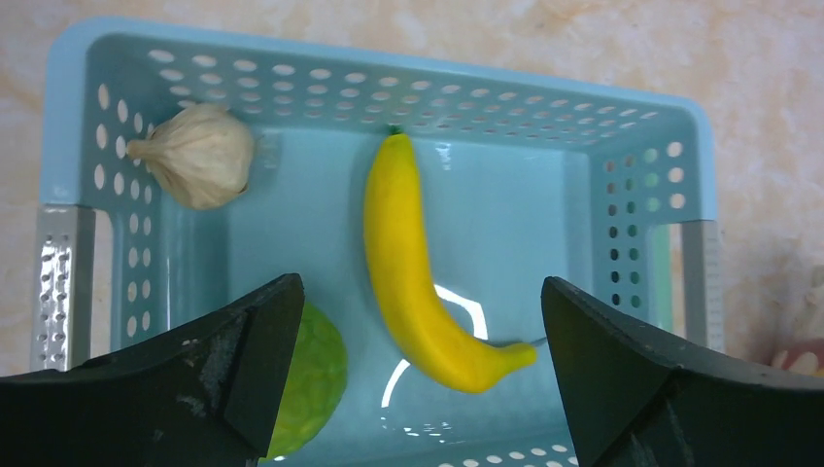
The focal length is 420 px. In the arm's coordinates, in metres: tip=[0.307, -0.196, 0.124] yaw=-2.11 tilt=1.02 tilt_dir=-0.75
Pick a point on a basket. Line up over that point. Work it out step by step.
Basket: pixel (565, 162)
Where the gripper would land: (370, 286)
Error right in the image ~ 0.140 m
Error up in the image ~ 0.085 m
Image right, in the arm's axes = (cos(yaw), sin(yaw)) = (cos(-2.11), sin(-2.11)) = (-0.513, -0.858)
Image up, in the arm's axes = (-sin(yaw), cos(yaw)) = (0.858, -0.513)
Move = error right * image right + error up * image up = 0.140 * (-0.513, -0.858) + 0.085 * (0.858, -0.513) = (0.001, -0.164) m
Target = tip + move = (0.307, -0.196) + (0.001, -0.164) = (0.308, -0.360) m
Length of the move = sqrt(0.001**2 + (-0.164)**2) = 0.164 m
Already lined up (within 0.02 m)? 0.164 >= 0.02, so no
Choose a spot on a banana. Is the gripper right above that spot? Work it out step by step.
Banana: pixel (462, 362)
Where the gripper would land: (370, 286)
Error right in the image ~ 0.047 m
Error up in the image ~ -0.040 m
Image right, in the arm's axes = (cos(yaw), sin(yaw)) = (cos(-2.11), sin(-2.11)) = (-0.513, -0.858)
Image up, in the arm's axes = (-sin(yaw), cos(yaw)) = (0.858, -0.513)
Move = error right * image right + error up * image up = 0.047 * (-0.513, -0.858) + (-0.040) * (0.858, -0.513) = (-0.058, -0.020) m
Target = tip + move = (0.307, -0.196) + (-0.058, -0.020) = (0.249, -0.216) m
Length of the move = sqrt((-0.058)**2 + (-0.020)**2) = 0.061 m
Lined up (within 0.02 m)? 0.061 >= 0.02, so no
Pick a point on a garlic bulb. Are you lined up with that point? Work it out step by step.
Garlic bulb: pixel (195, 151)
Where the gripper would land: (370, 286)
Error right in the image ~ -0.084 m
Error up in the image ~ 0.059 m
Image right, in the arm's axes = (cos(yaw), sin(yaw)) = (cos(-2.11), sin(-2.11)) = (-0.513, -0.858)
Image up, in the arm's axes = (-sin(yaw), cos(yaw)) = (0.858, -0.513)
Move = error right * image right + error up * image up = -0.084 * (-0.513, -0.858) + 0.059 * (0.858, -0.513) = (0.094, 0.042) m
Target = tip + move = (0.307, -0.196) + (0.094, 0.042) = (0.401, -0.154) m
Length of the move = sqrt(0.094**2 + 0.042**2) = 0.103 m
Lined up (within 0.02 m)? 0.103 >= 0.02, so no
